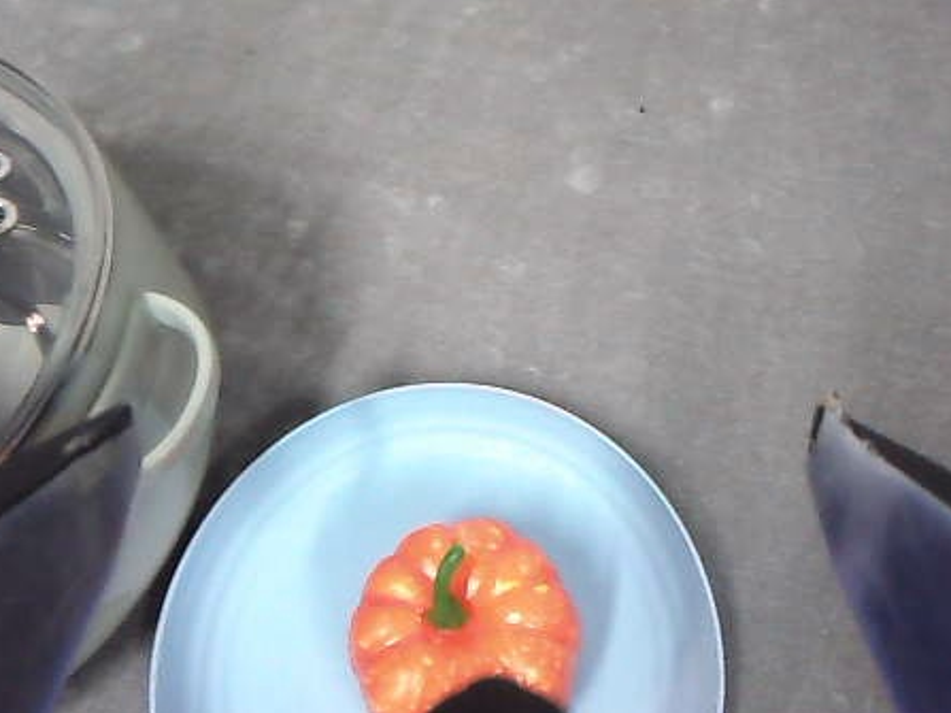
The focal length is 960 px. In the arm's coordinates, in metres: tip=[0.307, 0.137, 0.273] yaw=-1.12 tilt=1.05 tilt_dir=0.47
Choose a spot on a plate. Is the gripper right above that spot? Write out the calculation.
Plate: pixel (273, 588)
Going straight down, the gripper lands: below the image
Gap right in the image: about -0.084 m
Gap up in the image: about 0.065 m
Image right, in the arm's axes = (cos(yaw), sin(yaw)) = (cos(-1.12), sin(-1.12)) = (0.436, -0.900)
Image up, in the arm's axes = (-sin(yaw), cos(yaw)) = (0.900, 0.436)
Move = gap right * image right + gap up * image up = -0.084 * (0.436, -0.900) + 0.065 * (0.900, 0.436) = (0.022, 0.104) m
Goal = tip + move = (0.307, 0.137) + (0.022, 0.104) = (0.329, 0.241) m
Distance to move = sqrt(0.022^2 + 0.104^2) = 0.106 m
Lined up (within 0.02 m)? 0.106 >= 0.02, so no
